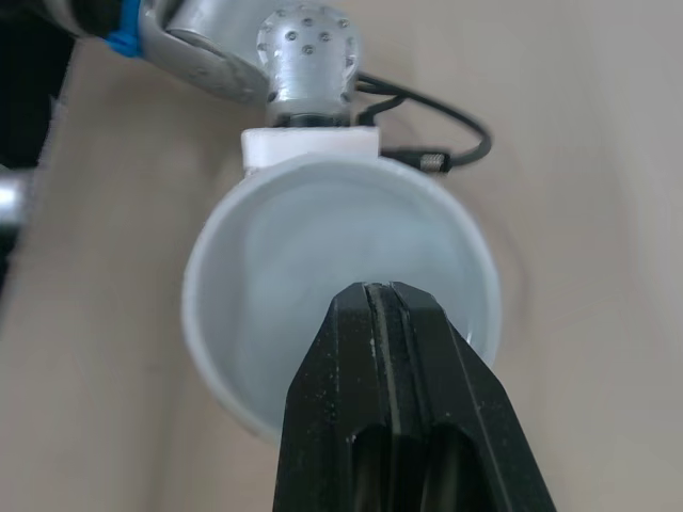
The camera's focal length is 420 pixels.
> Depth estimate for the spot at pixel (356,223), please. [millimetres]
107
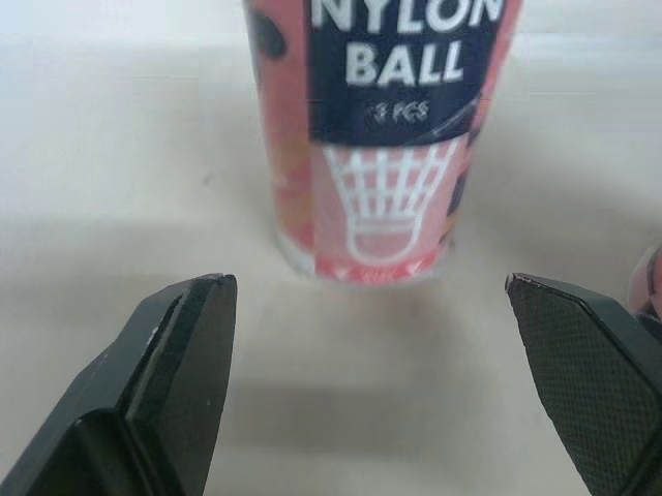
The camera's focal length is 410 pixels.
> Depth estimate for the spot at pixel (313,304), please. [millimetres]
124
